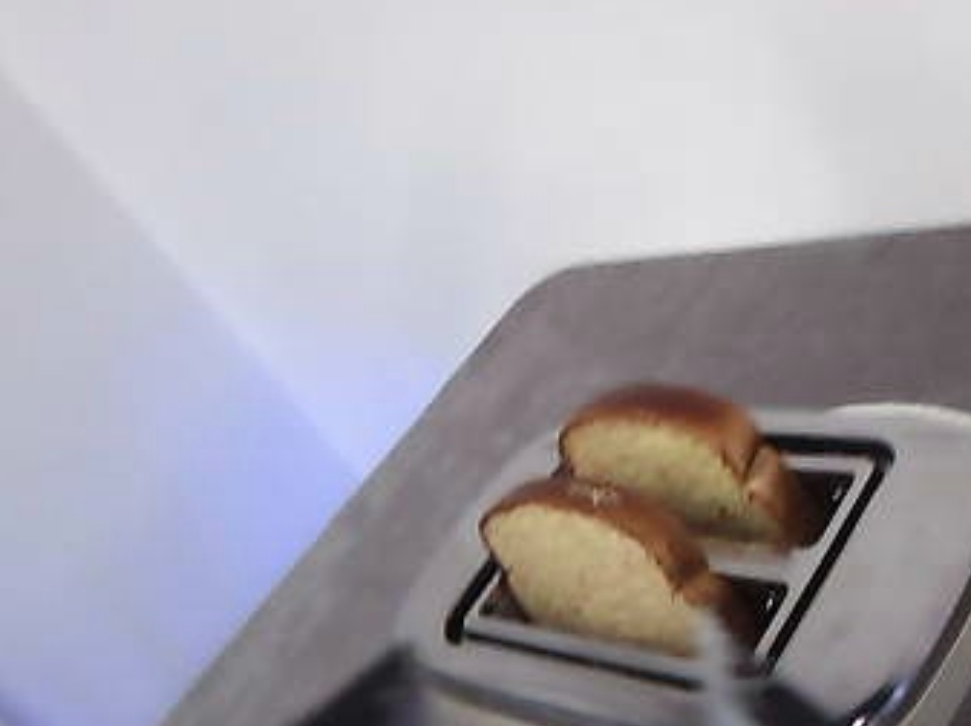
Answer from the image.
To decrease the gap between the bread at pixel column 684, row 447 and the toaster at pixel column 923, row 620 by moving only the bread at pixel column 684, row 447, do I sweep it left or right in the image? Right.
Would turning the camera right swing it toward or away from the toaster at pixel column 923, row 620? Toward.
